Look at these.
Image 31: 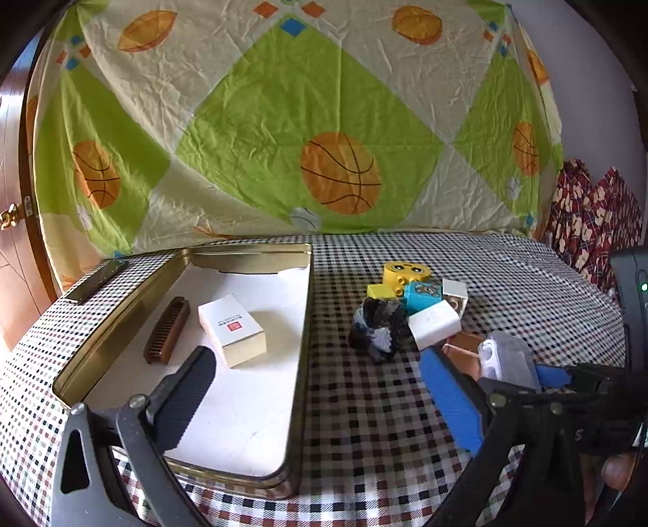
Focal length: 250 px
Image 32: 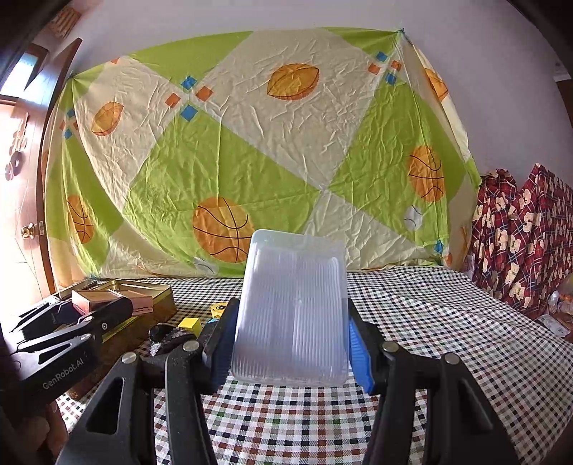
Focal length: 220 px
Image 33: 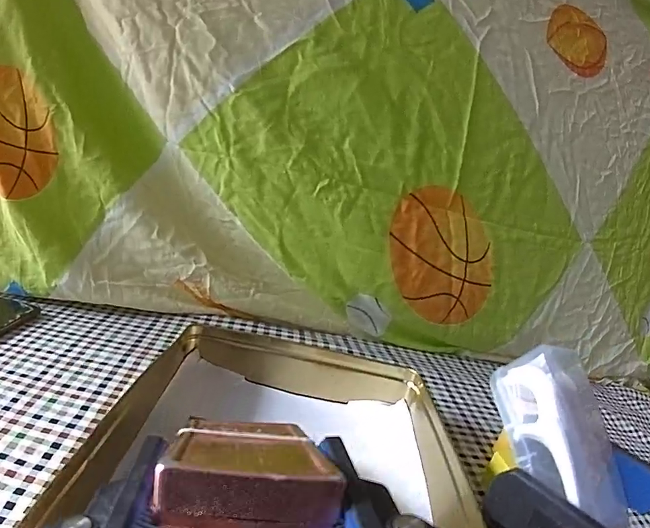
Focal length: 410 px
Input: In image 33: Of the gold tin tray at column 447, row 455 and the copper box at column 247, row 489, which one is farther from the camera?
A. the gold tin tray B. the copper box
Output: A
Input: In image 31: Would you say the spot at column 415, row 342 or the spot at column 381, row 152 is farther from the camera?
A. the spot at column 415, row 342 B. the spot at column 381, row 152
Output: B
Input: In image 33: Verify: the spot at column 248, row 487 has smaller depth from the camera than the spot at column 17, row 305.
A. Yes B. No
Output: A
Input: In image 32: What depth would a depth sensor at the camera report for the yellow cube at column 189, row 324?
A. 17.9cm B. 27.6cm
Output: B
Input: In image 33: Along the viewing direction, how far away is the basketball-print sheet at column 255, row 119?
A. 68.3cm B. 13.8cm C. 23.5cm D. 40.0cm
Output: D
